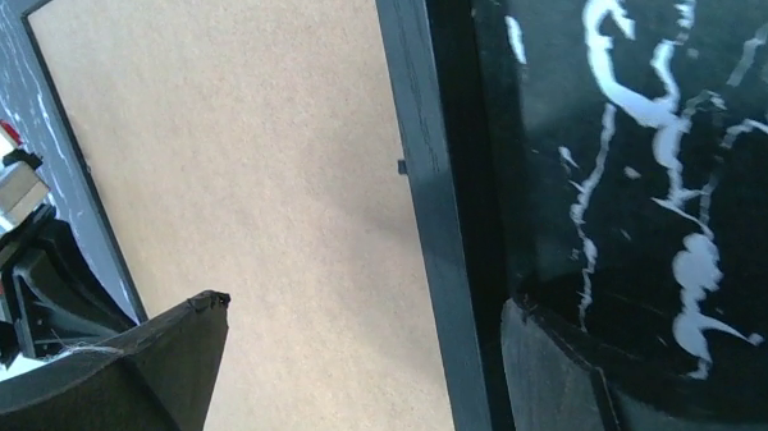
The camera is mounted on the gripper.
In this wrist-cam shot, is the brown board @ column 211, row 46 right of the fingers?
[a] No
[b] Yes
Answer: a
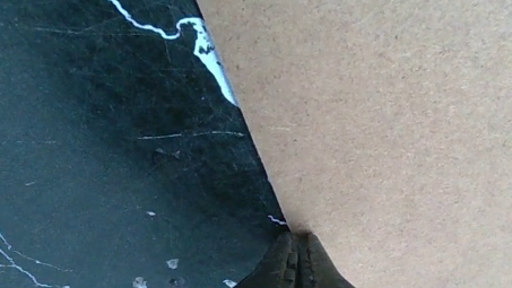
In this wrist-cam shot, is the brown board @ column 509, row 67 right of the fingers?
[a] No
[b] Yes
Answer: b
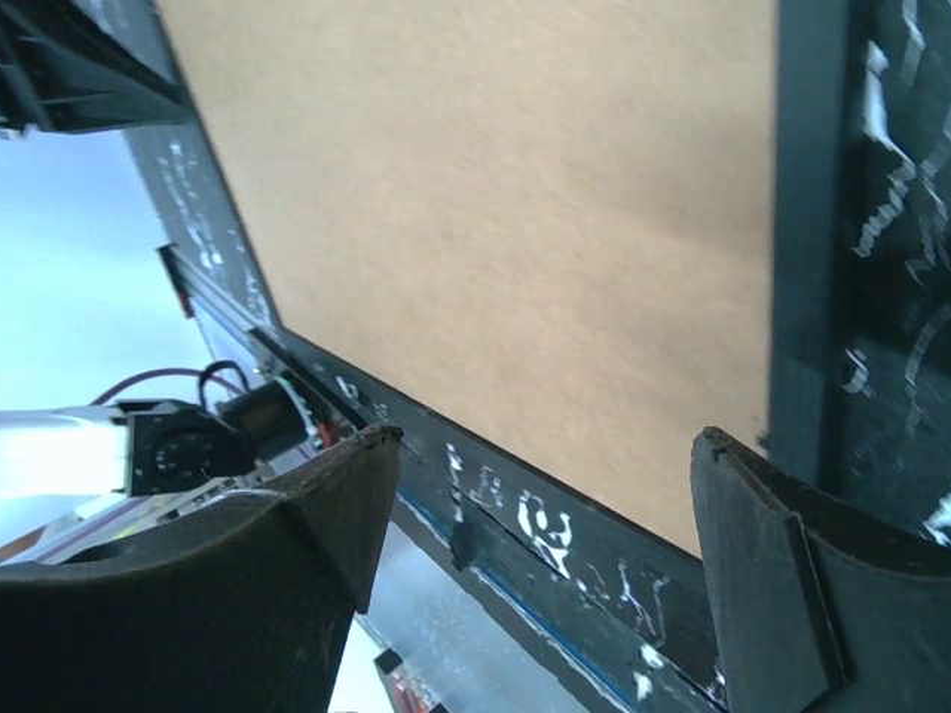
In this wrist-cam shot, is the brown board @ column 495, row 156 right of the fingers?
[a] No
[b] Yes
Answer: a
